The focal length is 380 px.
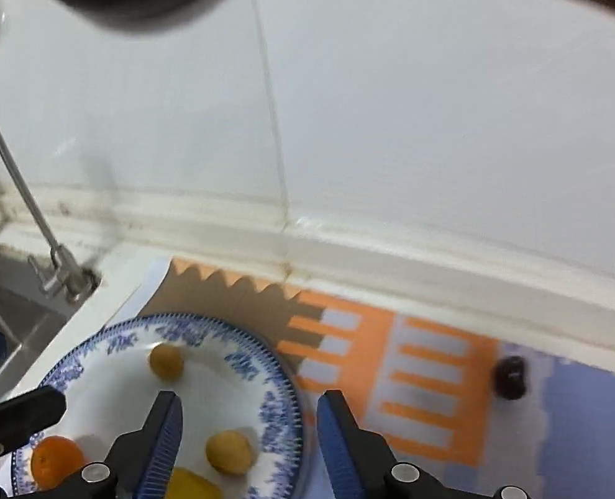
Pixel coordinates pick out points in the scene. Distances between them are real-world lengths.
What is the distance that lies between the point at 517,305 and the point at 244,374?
0.219 meters

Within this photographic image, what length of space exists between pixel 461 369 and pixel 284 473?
14.5 centimetres

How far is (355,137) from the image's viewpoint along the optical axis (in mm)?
259

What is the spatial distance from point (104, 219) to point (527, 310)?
43.7 centimetres

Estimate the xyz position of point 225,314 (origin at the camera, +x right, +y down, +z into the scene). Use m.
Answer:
(-0.066, 0.053, 0.304)

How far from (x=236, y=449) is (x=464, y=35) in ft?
0.911

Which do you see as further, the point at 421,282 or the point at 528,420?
the point at 421,282

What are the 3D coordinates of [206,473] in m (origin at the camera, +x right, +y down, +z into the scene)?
(-0.059, 0.136, 0.199)

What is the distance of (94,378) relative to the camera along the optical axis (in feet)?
0.824

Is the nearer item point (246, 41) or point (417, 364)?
point (246, 41)

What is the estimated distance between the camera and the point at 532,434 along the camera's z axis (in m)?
0.208

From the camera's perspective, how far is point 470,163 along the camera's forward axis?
0.240 m

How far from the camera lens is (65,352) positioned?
282mm

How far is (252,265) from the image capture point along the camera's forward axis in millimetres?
343

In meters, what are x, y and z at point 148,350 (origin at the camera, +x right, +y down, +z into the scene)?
(-0.123, 0.078, 0.271)

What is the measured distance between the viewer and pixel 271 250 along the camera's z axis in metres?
0.337

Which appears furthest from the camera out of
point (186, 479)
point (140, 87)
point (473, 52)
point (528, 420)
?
point (140, 87)

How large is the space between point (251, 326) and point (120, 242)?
0.214m

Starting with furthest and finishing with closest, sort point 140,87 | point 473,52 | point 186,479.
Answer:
point 140,87, point 473,52, point 186,479

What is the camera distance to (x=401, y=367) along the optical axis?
10.18 inches

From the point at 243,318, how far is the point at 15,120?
385 mm

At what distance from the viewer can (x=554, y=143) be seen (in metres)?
0.205

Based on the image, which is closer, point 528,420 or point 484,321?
point 528,420
